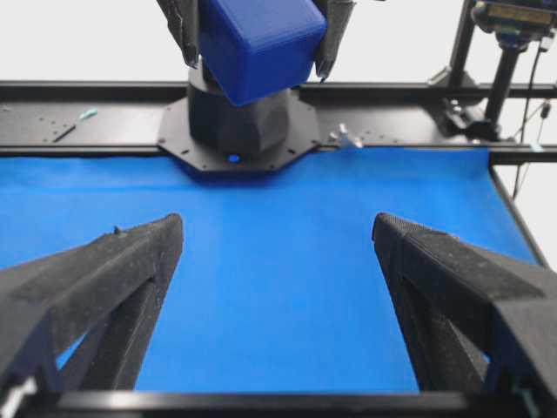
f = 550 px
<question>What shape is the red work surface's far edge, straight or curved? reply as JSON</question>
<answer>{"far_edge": "straight", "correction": "the work surface is blue, not red"}</answer>
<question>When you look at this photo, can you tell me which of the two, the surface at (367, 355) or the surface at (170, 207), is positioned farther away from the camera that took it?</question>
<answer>I'd go with the surface at (170, 207).</answer>
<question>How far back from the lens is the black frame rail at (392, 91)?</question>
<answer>Looks like 80.3 cm.</answer>
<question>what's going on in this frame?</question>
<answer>Two dark gripper fingers reach over a blue work surface with a black frame around it, and a blue block-shaped part sits above a dark round base at the back.</answer>
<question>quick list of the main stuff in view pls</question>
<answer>gripper fingers, work surface, frame rails, dark round base, block-shaped part</answer>
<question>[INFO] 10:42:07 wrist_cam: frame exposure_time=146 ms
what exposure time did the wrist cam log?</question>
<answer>146 ms</answer>
